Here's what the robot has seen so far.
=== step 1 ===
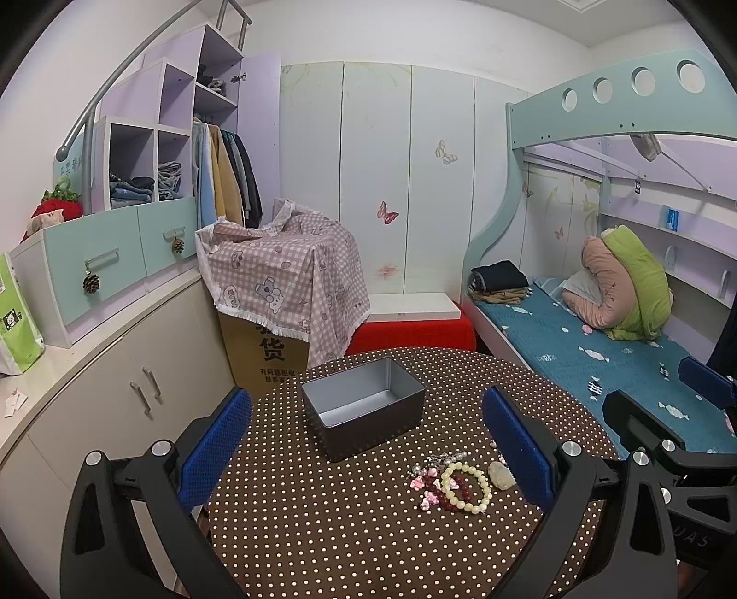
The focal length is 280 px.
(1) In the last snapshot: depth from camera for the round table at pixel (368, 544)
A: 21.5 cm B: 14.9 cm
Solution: A
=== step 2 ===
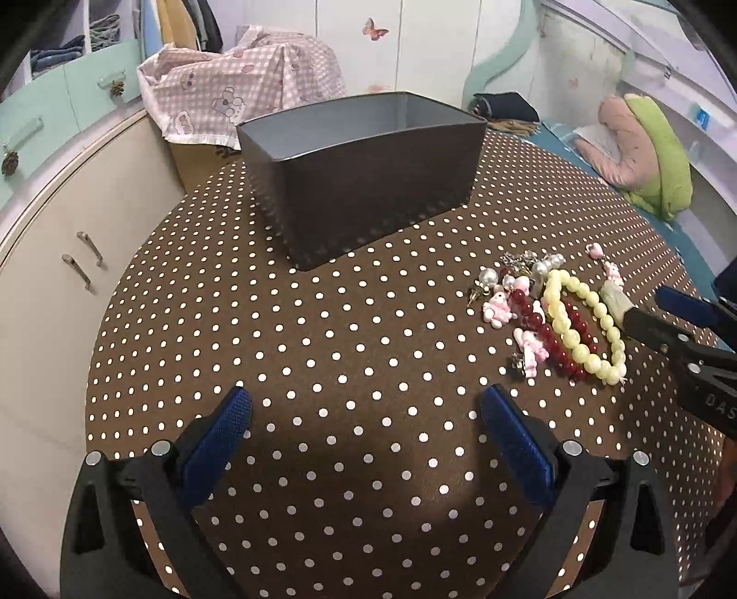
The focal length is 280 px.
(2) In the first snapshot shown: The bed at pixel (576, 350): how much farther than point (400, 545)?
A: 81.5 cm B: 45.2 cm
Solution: A
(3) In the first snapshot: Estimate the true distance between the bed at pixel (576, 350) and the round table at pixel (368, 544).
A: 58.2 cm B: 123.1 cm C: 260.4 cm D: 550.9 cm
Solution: B
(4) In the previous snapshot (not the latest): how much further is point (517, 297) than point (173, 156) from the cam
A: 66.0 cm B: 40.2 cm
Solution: A
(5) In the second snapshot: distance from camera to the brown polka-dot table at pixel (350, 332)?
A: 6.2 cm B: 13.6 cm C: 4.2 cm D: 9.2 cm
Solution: B
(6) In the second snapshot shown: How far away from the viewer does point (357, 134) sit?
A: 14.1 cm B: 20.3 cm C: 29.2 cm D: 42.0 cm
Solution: B
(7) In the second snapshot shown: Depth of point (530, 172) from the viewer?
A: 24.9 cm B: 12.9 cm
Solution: A
